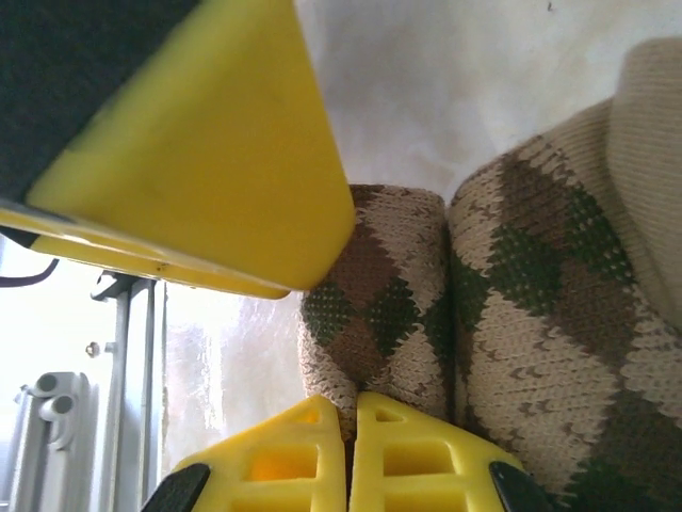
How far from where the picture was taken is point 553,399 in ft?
0.231

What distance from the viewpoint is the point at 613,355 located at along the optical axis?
0.067 m

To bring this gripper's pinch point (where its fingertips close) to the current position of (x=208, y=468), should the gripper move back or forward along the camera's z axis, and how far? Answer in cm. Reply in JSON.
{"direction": "back", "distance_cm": 3.2}

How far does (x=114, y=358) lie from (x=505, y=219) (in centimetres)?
22.9

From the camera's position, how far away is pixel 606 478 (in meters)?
0.066

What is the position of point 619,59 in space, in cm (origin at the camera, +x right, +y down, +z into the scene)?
(6.1, -4.4, 9.1)

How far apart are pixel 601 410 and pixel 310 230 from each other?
0.055 metres

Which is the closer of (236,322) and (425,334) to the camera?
(425,334)

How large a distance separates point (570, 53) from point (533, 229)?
5.3cm

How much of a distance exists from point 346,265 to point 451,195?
41 mm

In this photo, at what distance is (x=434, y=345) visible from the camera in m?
0.086

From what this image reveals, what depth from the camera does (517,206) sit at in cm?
7.7

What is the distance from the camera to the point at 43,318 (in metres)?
0.341

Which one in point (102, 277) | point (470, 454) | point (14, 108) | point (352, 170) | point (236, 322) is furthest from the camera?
point (102, 277)

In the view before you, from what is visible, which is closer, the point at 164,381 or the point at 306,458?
the point at 306,458

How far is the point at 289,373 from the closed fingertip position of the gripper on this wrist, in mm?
48

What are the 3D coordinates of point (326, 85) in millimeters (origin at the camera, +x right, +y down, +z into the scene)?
(-6, -67, 159)

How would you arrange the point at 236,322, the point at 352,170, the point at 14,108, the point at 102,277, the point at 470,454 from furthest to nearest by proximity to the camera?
the point at 102,277, the point at 236,322, the point at 352,170, the point at 470,454, the point at 14,108

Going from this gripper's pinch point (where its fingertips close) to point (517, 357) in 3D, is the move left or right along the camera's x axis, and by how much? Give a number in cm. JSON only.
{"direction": "right", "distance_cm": 3.1}

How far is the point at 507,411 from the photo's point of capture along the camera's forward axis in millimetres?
75

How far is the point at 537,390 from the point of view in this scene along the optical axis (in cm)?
7.2

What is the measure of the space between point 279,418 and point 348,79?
0.396 feet

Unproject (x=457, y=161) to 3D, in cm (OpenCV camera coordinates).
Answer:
(3.1, -2.7, 11.3)

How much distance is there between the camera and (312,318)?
0.296ft

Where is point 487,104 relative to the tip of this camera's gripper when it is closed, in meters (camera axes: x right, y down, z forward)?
(0.038, -0.077, 0.017)

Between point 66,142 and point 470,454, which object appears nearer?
point 66,142
